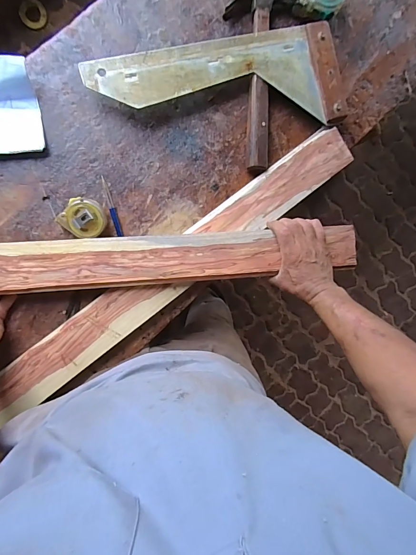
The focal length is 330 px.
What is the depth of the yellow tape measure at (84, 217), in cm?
54.7
